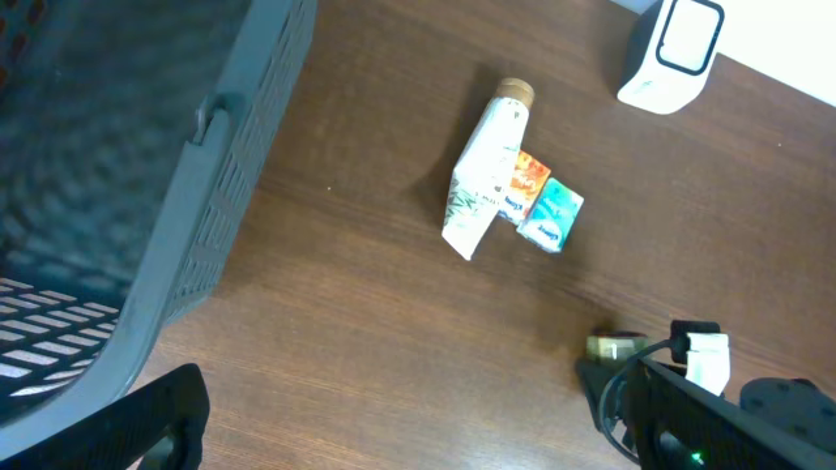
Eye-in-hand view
teleop check: sideways distance from claw to the green packet?
15 cm right
How far forward is the green packet, measured from the fingertips along where the gripper points?
37 cm
